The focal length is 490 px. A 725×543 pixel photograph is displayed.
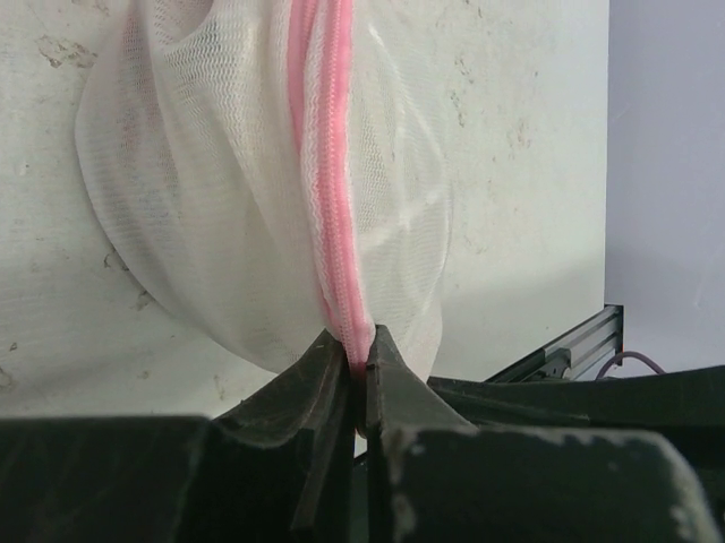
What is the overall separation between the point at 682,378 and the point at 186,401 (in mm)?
204

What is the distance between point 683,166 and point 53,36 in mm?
691

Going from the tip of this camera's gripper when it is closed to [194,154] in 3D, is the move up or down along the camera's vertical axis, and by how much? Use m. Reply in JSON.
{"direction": "up", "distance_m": 0.056}

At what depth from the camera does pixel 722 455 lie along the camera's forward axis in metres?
0.150

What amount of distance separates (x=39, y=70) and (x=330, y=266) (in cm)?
14.4

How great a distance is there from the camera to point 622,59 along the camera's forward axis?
65.1 centimetres

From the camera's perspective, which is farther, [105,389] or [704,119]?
[704,119]

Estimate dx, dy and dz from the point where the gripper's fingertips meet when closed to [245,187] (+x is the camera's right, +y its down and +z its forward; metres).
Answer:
(-0.036, -0.045, 0.005)

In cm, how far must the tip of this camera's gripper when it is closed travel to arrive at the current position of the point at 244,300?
5.3

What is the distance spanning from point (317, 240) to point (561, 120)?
0.488 m

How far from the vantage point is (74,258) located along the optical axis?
193 millimetres

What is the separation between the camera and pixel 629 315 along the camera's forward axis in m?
0.696

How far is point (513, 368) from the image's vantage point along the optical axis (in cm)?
47.5

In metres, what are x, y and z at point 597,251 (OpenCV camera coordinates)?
(0.312, -0.026, 0.639)

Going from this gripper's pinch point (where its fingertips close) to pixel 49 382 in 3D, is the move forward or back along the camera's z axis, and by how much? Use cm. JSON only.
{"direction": "forward", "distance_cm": 4.0}

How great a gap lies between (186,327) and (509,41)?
374 mm

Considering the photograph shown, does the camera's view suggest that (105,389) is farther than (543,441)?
Yes

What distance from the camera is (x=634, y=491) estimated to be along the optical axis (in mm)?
30

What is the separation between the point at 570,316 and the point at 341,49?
1.755ft

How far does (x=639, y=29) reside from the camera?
2.082 ft

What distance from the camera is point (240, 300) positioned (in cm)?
18.1

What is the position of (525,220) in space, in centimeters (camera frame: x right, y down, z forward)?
(15.9, -5.0, 47.6)

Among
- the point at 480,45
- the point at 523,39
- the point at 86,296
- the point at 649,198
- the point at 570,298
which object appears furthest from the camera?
the point at 649,198

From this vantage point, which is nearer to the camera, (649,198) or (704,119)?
(704,119)

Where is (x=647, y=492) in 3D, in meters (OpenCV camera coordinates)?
(0.018, 0.014, 0.030)

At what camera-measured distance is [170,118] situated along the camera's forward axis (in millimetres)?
157

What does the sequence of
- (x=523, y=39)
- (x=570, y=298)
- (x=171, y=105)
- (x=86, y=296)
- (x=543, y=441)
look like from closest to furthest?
(x=543, y=441) < (x=171, y=105) < (x=86, y=296) < (x=523, y=39) < (x=570, y=298)
